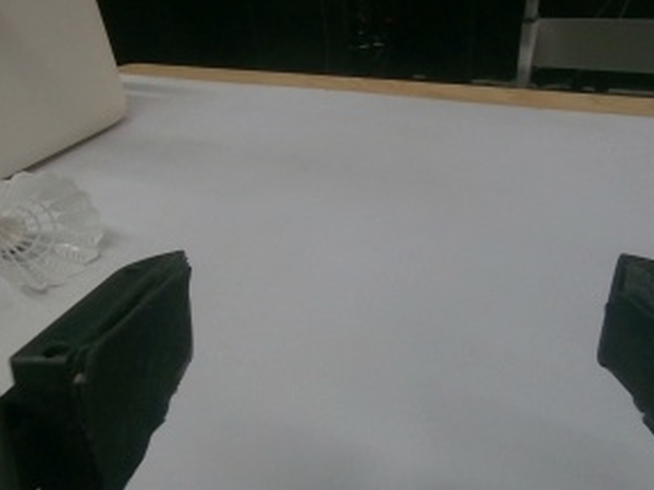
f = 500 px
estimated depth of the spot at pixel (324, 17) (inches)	65.2
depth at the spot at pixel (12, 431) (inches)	2.5
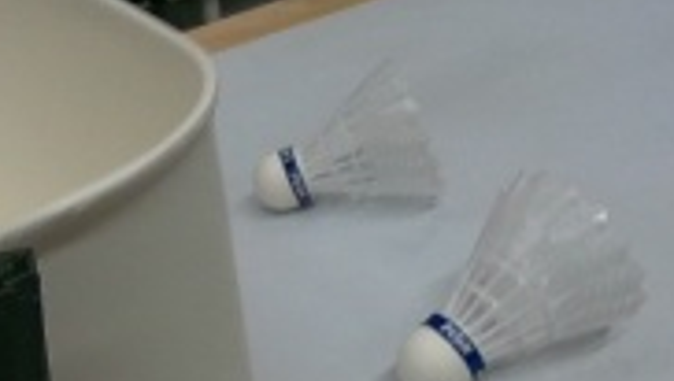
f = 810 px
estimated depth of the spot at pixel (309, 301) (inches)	12.2
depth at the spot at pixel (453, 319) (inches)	10.0
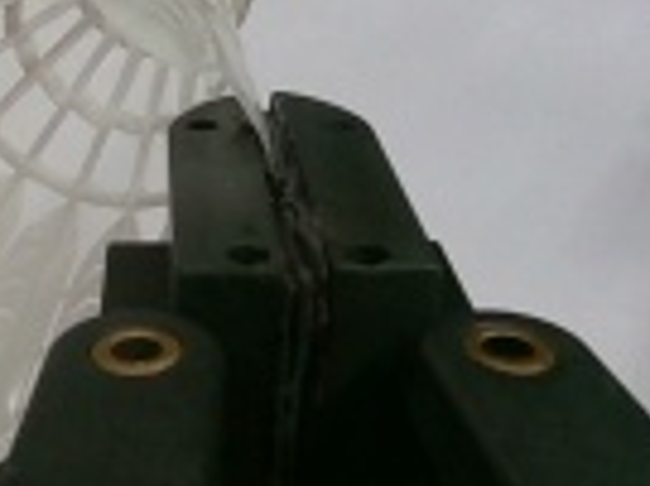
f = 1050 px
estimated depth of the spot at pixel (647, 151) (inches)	18.8
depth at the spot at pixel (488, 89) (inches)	19.1
